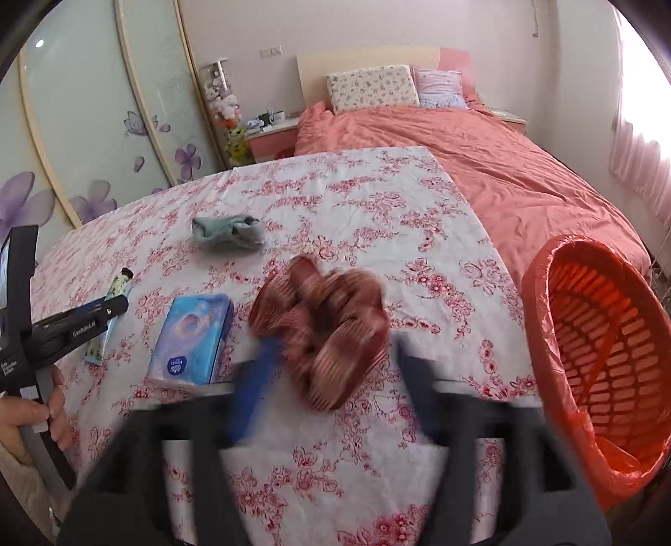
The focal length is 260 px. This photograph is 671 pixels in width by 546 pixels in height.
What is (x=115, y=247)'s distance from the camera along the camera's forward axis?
12.24 inches

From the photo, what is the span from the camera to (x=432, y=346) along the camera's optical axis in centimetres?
14.8

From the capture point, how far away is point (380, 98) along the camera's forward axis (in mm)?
1547

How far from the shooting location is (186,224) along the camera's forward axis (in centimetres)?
29.8

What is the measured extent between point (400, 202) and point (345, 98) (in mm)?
1759

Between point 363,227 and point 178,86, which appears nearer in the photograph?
point 363,227

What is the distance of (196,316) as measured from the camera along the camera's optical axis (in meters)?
0.16

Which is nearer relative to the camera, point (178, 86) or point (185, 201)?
point (185, 201)

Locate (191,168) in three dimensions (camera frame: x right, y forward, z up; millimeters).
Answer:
(-1069, 1607, 791)

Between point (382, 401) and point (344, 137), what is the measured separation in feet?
4.34

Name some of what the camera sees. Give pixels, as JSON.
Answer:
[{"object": "orange basket", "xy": [604, 365]}]

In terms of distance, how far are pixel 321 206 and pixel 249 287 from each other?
0.12 metres

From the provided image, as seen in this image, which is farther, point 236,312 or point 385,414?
point 236,312

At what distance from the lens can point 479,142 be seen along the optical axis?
1052 mm

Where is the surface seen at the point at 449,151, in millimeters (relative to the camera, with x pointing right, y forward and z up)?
(514, 980, 548)

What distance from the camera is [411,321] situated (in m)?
0.16

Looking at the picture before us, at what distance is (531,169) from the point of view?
2.670ft

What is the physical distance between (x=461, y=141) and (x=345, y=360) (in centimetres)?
134.9
